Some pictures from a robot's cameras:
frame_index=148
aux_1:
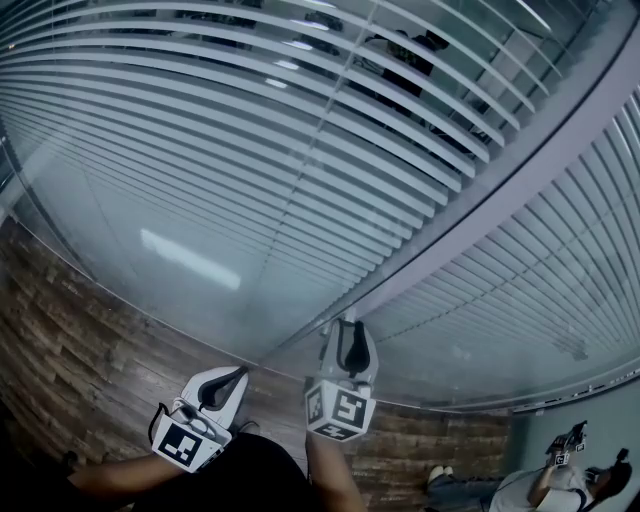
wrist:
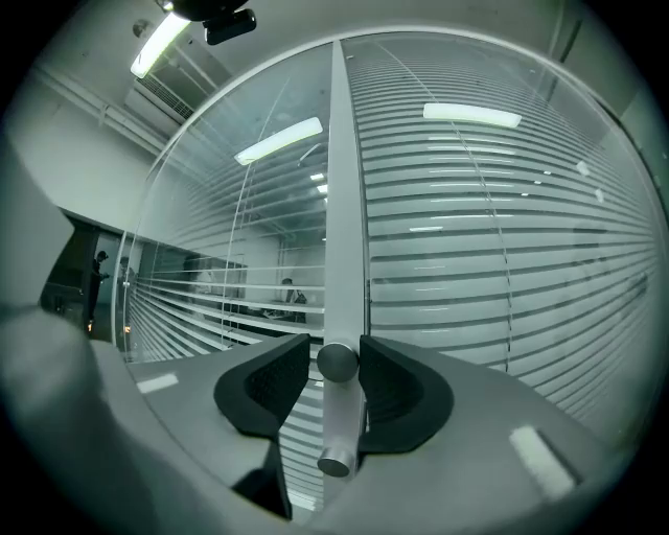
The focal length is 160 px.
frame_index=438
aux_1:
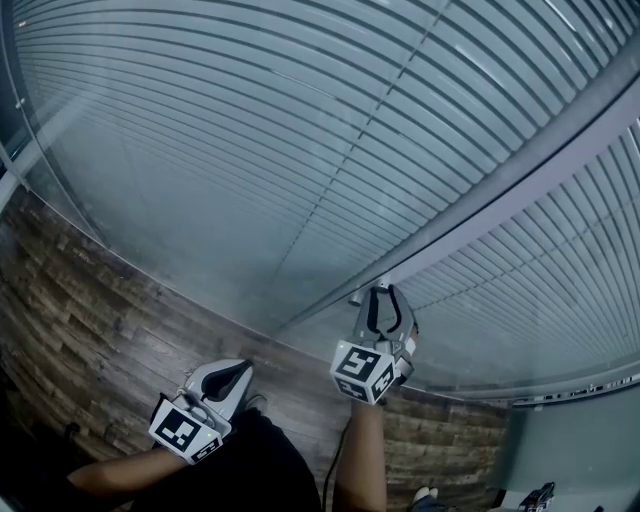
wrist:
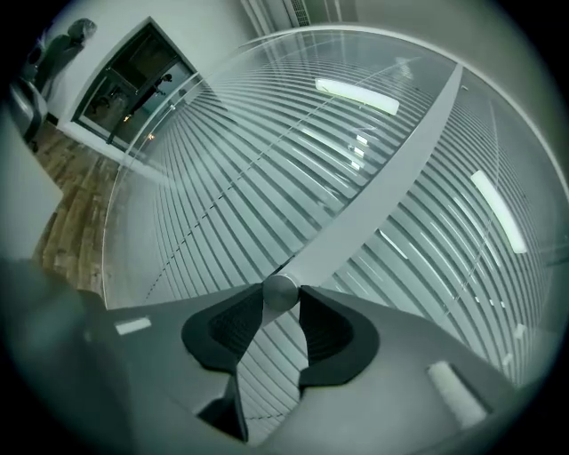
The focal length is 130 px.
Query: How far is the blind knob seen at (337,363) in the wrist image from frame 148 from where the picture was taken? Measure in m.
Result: 0.103
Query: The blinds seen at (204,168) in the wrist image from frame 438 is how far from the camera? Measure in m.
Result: 0.245
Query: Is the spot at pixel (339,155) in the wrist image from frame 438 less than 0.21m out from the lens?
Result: Yes.
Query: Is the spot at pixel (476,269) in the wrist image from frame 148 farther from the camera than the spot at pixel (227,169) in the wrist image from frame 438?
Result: No.
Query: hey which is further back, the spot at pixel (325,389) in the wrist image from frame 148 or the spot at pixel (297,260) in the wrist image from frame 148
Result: spot at pixel (297,260) in the wrist image from frame 148
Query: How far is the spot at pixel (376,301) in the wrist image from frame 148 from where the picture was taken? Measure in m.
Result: 0.144
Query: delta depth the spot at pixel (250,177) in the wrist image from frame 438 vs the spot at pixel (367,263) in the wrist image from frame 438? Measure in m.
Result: 0.076
